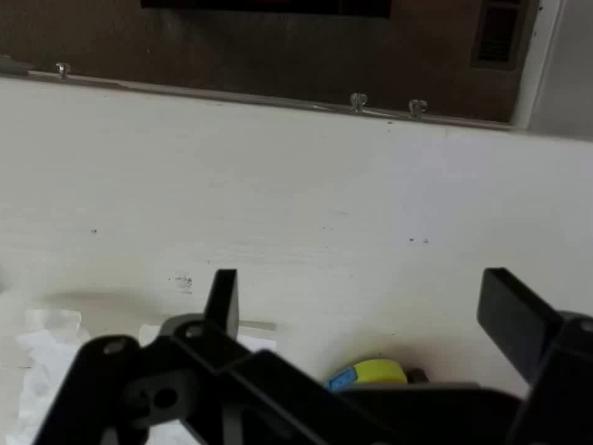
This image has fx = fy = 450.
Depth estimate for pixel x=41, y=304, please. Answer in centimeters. 28
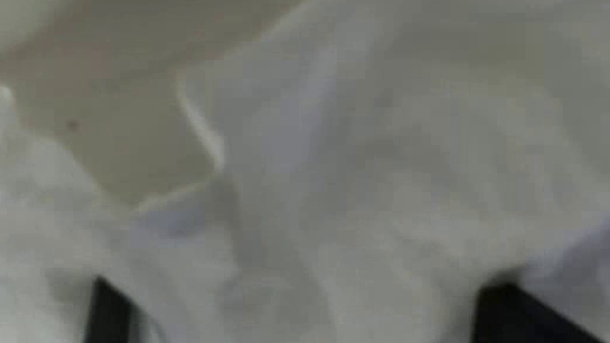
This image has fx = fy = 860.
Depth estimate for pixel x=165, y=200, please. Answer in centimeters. 15
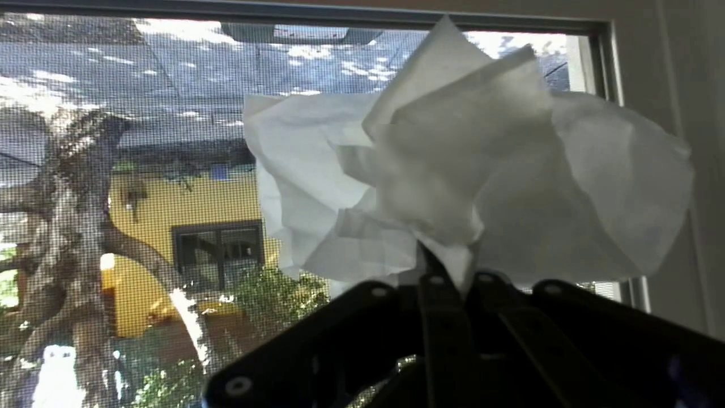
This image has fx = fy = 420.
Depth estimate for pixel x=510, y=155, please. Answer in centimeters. 14
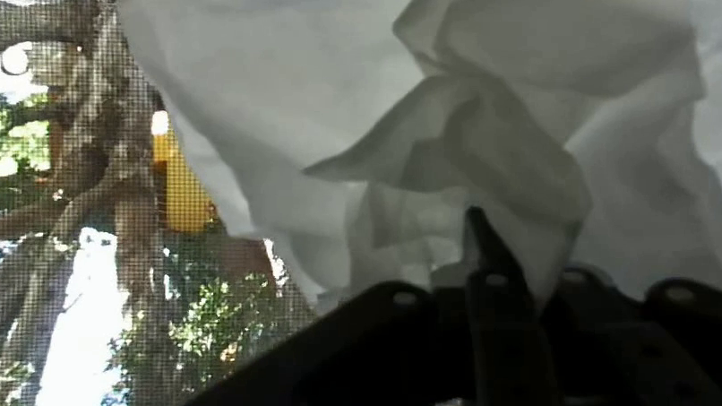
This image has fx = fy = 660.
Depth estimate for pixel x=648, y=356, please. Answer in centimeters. 10
